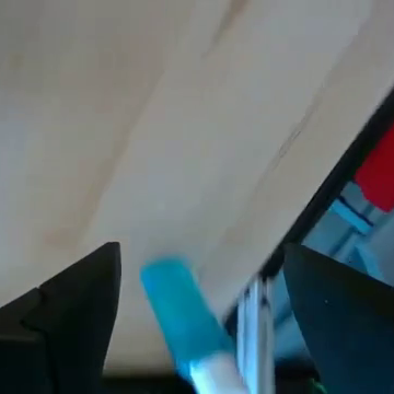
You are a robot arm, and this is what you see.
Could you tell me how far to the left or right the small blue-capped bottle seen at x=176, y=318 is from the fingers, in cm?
0.6 left
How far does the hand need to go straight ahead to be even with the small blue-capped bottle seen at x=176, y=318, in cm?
5.7
